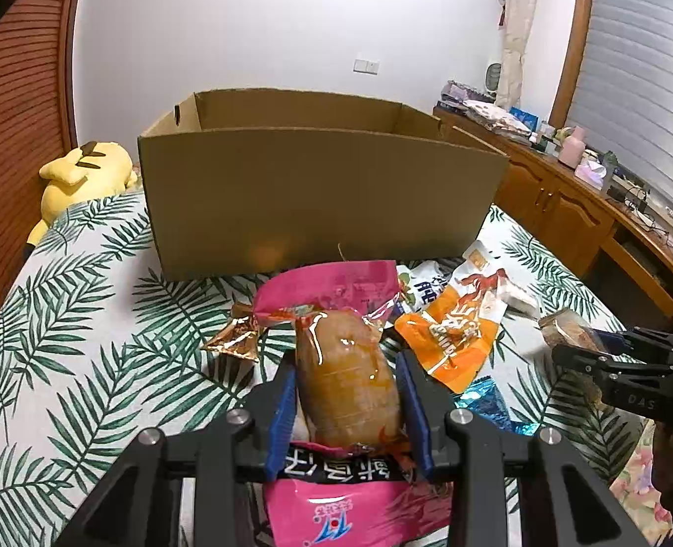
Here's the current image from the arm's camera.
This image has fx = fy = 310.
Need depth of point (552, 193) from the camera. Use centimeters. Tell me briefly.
Seen from the camera, point (552, 193) lies at a depth of 116.4 centimeters.
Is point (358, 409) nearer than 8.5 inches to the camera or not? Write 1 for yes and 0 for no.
1
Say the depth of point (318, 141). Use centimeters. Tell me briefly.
The distance from the camera to point (318, 141) is 18.5 centimeters.
